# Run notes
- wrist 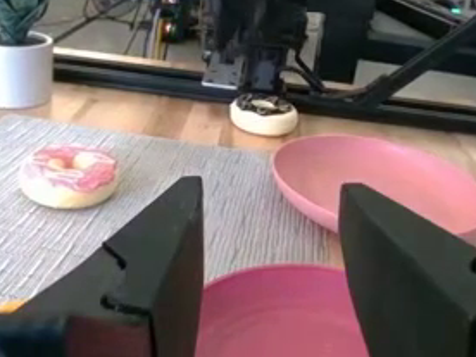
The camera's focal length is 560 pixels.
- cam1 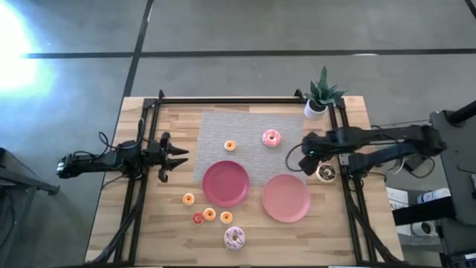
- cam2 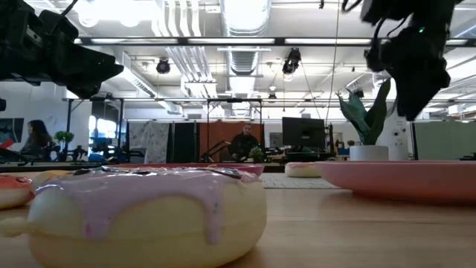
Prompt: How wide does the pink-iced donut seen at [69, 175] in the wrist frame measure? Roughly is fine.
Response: 84 millimeters

